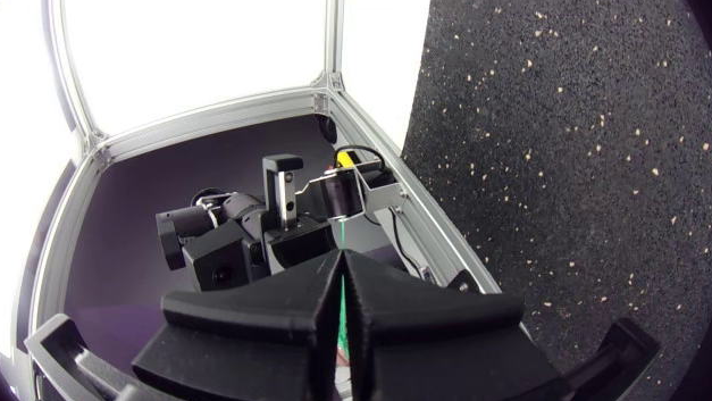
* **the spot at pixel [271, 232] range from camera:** 16.6 centimeters
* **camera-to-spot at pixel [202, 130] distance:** 59.4 centimeters
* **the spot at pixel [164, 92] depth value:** 49.6 centimeters
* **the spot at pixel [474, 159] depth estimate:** 28.6 centimeters
